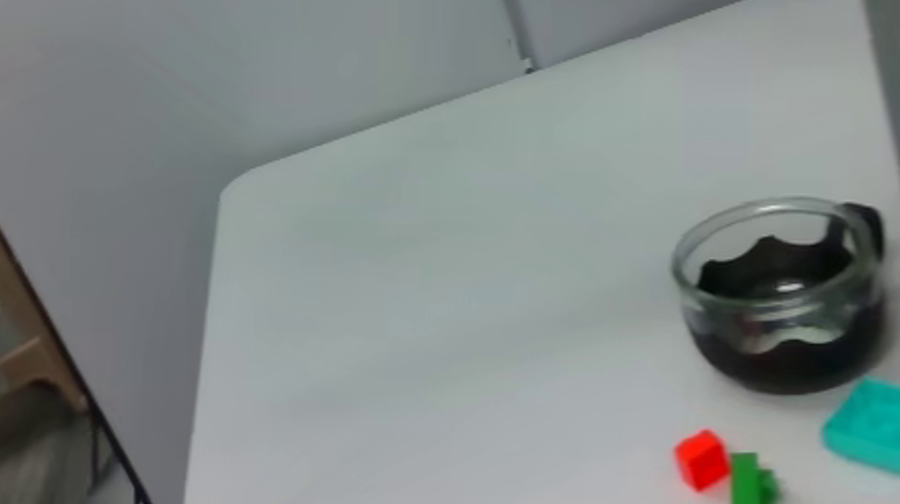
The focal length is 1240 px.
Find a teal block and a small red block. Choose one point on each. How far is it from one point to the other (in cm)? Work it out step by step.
Teal block: pixel (888, 426), depth ≈ 44.0 cm
Small red block: pixel (701, 455), depth ≈ 45.0 cm
Offset across the image ≈ 6.4 cm
Depth offset = 45.0 - 44.0 = 1.0 cm
Distance = √(offset across the image² + depth offset²) = √(6.4² + 1.0²) = 6.5 cm
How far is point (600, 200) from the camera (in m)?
0.66
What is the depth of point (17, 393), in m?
2.17
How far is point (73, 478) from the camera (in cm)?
189.0
